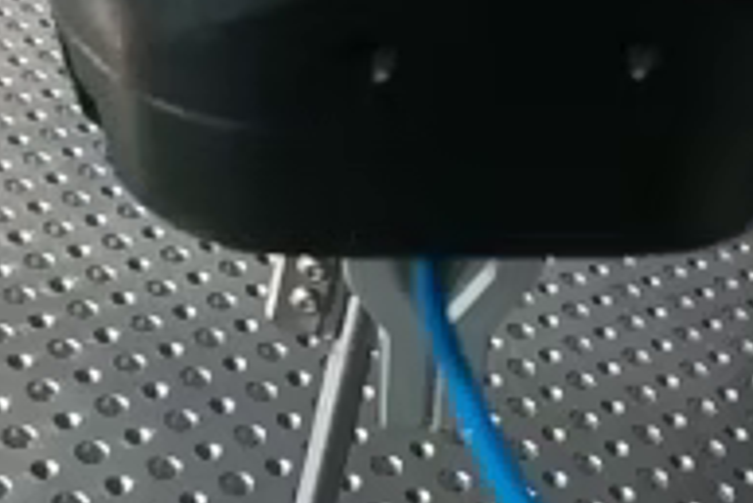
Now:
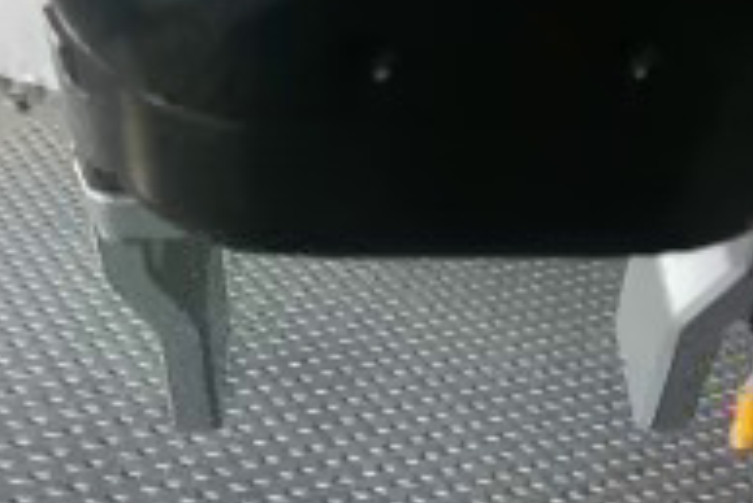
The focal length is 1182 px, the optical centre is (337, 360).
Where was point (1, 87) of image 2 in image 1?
out of view
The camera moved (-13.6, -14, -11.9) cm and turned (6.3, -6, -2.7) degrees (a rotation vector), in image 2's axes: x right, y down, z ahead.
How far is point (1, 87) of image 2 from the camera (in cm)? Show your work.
In image 1: out of view, so can't triangulate
Depth by eye ≈ 96.1 cm
